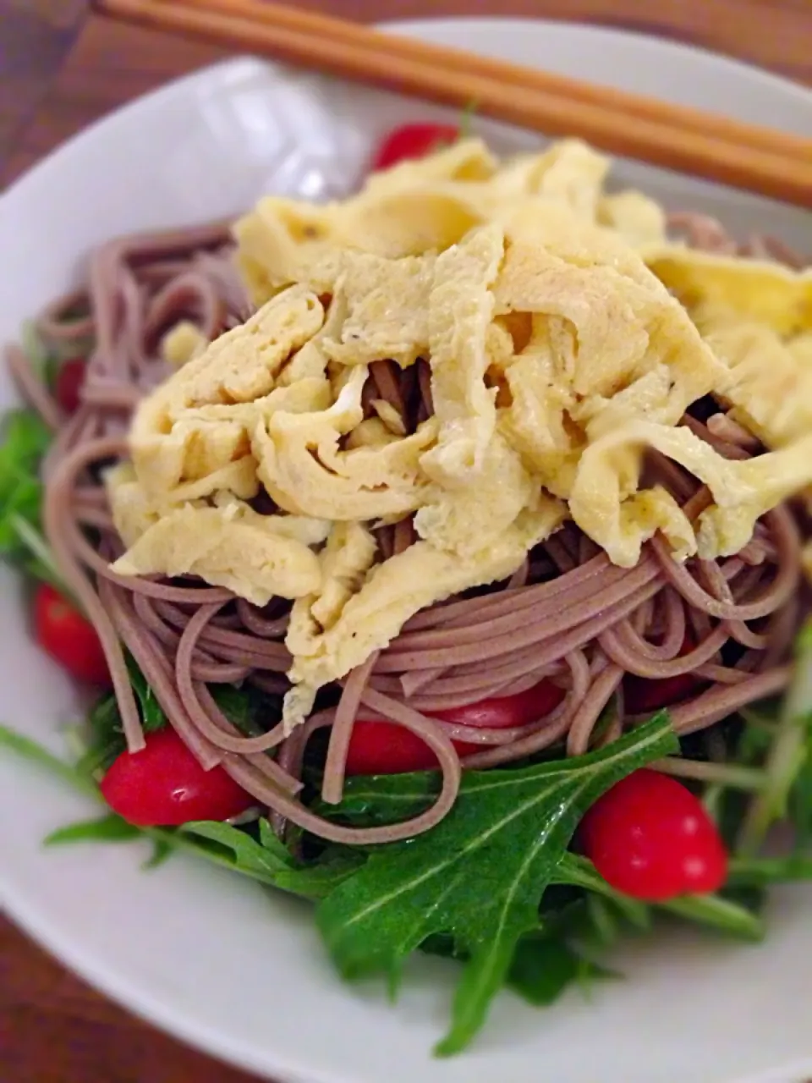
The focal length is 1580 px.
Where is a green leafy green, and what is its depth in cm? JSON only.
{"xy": [476, 871], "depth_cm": 27.8}
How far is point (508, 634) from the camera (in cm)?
28.1
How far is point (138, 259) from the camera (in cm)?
36.7
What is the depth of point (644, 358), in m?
0.274
